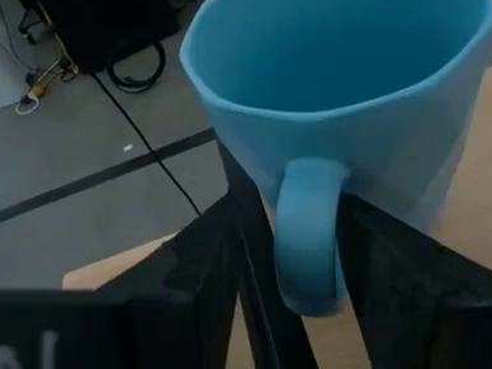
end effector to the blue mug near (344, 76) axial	7 centimeters
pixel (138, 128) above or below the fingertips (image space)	Above
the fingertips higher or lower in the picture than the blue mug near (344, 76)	Lower
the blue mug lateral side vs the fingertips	Right
